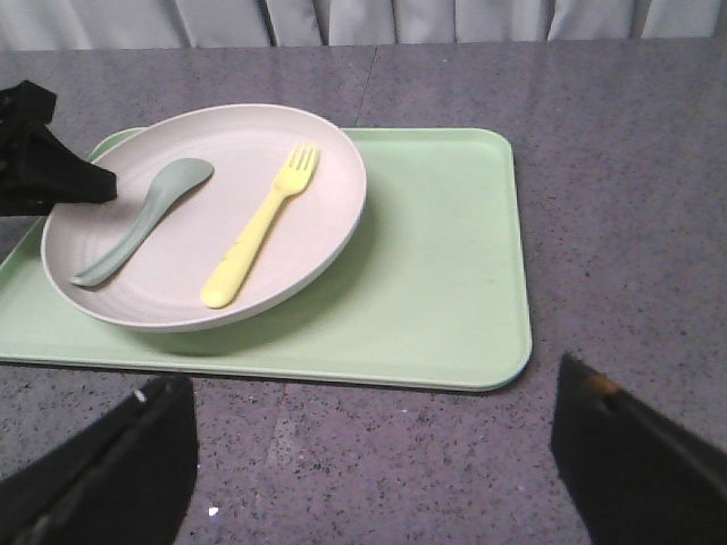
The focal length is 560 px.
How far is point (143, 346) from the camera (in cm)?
36.6
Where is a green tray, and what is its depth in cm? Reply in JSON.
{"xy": [420, 305], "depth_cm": 37.1}
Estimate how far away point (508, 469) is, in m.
0.291
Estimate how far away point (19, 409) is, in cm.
34.2
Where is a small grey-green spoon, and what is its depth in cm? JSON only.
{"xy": [183, 175], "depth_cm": 47.4}
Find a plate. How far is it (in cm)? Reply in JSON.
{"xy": [245, 139], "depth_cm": 48.9}
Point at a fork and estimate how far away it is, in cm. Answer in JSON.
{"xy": [223, 286], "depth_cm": 38.9}
